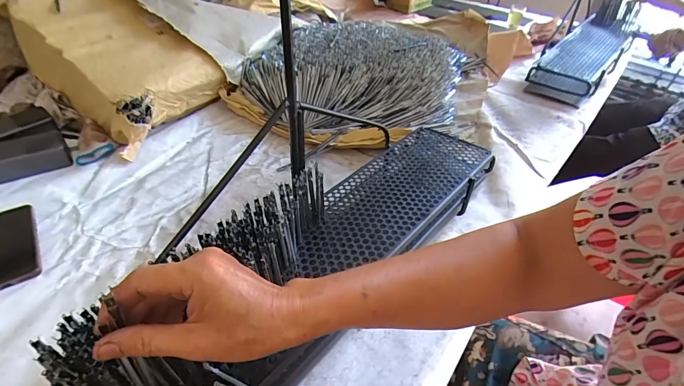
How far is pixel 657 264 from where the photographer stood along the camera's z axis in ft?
0.76

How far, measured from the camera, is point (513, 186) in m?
0.65

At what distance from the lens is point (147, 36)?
2.630 ft

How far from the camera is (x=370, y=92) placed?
80.3 cm

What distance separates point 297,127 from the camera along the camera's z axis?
41.2 cm

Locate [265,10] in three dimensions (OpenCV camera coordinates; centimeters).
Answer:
(-21.4, -50.7, 100.2)

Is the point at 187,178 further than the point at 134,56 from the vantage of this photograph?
No

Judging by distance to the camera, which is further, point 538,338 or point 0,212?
point 0,212

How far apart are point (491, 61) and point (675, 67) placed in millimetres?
1639

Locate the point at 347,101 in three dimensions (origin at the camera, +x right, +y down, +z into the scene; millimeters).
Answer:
(13, -202, 795)

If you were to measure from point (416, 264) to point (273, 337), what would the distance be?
12.9cm

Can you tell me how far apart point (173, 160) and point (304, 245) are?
16.10 inches

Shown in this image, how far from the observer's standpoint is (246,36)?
0.85m

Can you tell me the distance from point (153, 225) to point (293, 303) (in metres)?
0.41

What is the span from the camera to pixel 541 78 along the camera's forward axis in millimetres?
1004

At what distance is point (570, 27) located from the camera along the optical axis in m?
1.21

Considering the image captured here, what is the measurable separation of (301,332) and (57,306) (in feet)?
1.28

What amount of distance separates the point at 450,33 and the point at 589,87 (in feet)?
1.42

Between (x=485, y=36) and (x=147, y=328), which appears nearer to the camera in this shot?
(x=147, y=328)

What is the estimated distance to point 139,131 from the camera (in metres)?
0.67

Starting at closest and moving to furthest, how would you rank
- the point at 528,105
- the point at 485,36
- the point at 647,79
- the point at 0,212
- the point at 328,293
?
1. the point at 328,293
2. the point at 0,212
3. the point at 528,105
4. the point at 485,36
5. the point at 647,79

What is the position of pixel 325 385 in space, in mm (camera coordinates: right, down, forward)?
(-18, 208, 386)

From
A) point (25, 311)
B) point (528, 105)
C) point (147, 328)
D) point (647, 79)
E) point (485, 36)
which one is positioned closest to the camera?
point (147, 328)
